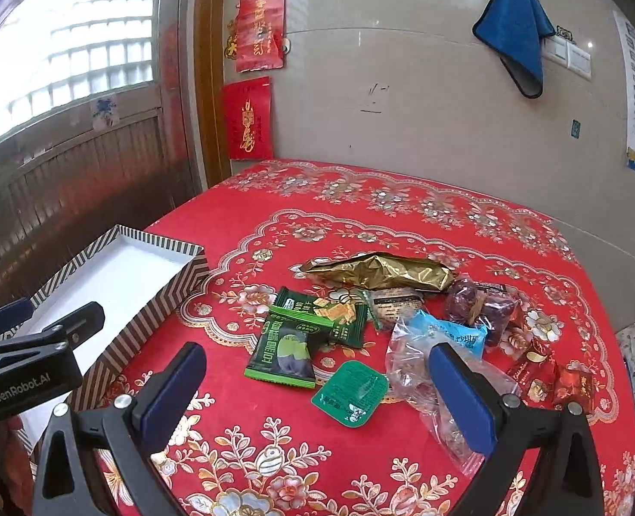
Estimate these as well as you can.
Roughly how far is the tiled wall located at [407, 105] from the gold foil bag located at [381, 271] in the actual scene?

Roughly 49.6 centimetres.

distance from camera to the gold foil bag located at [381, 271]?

28.7 centimetres.

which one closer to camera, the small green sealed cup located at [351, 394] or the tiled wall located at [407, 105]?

The small green sealed cup, it seems.

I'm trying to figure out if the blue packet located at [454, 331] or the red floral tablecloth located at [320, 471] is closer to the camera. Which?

The red floral tablecloth, I think.

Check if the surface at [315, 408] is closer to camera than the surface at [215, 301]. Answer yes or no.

yes

